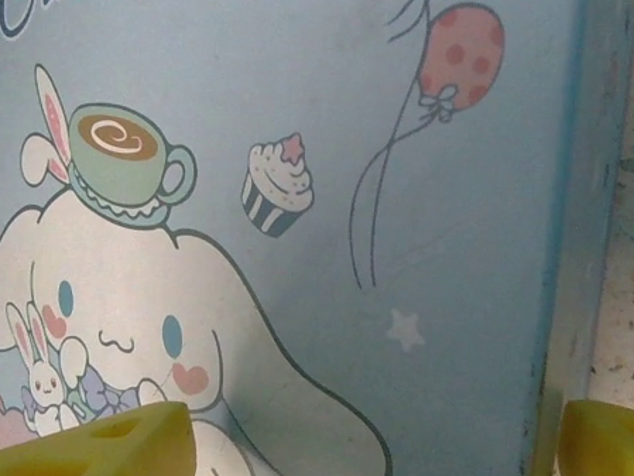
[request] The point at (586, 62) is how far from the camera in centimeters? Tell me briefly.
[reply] About 6.2 cm.
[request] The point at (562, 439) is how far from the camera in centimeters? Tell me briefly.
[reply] About 9.0 cm.
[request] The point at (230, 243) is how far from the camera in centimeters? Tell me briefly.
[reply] About 9.4 cm.
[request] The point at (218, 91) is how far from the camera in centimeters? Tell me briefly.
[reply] About 9.2 cm.
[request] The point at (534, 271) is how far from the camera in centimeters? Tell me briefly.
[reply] About 6.4 cm.
